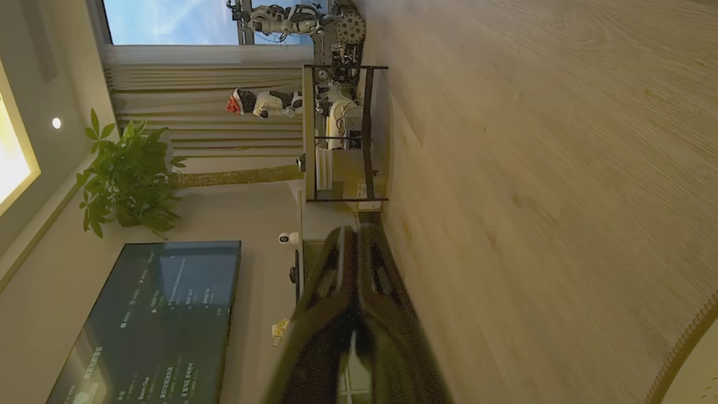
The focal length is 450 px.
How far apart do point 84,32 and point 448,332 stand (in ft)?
10.83

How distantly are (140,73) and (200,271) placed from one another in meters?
1.88

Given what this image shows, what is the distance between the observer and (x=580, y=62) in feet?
2.56

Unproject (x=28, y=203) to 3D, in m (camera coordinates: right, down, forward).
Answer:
(-2.304, 0.015, 3.124)

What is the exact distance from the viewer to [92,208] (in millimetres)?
3223

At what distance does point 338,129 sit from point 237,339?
4.776ft

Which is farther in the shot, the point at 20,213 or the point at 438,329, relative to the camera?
the point at 20,213

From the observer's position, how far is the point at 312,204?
105.20 inches

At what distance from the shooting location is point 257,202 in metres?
3.38

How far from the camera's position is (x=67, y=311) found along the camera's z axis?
2633 mm

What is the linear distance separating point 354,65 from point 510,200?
8.359 ft

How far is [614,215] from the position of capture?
73.3 centimetres

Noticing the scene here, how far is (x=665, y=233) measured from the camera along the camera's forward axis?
0.63 metres

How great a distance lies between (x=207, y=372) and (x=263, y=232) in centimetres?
106.8

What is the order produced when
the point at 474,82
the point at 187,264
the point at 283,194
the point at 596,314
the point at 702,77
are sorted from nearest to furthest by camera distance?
the point at 702,77 < the point at 596,314 < the point at 474,82 < the point at 187,264 < the point at 283,194

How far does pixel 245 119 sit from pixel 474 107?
287.6cm

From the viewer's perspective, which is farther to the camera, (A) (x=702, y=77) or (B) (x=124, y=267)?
(B) (x=124, y=267)

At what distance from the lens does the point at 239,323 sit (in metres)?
2.52

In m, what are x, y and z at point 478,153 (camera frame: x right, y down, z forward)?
(0.333, -0.134, 1.266)

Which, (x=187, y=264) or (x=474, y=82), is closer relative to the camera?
(x=474, y=82)

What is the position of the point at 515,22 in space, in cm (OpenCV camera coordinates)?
(35.2, -40.4, 100.1)

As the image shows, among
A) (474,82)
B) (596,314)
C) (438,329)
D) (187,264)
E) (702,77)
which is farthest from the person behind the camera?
(187,264)

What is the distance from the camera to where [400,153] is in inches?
89.22
